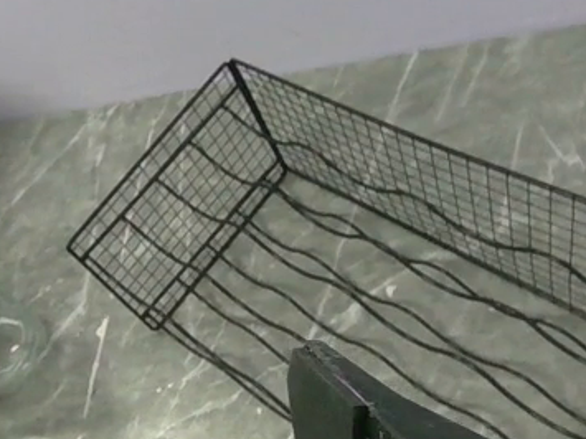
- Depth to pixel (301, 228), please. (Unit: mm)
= 647
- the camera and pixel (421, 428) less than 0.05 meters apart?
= No
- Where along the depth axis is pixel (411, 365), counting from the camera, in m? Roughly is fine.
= 0.55
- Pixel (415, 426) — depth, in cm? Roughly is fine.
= 9
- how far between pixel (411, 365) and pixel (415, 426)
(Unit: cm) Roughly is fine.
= 47
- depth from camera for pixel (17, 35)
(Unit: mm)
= 746
